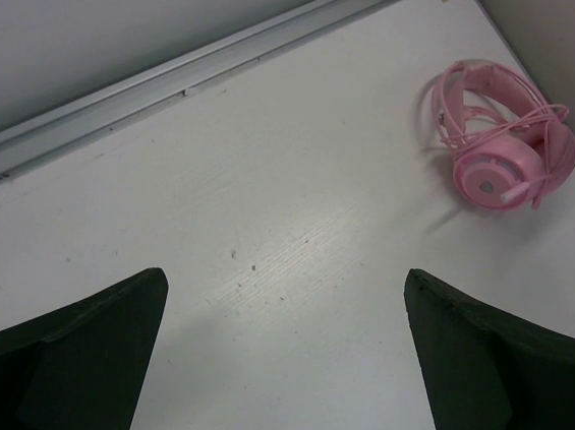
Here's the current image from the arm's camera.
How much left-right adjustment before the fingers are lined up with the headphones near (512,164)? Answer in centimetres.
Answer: 25.2 cm to the right
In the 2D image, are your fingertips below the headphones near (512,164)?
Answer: yes
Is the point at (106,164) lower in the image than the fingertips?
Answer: no
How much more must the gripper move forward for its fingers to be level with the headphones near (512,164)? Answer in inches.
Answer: 10.5 in
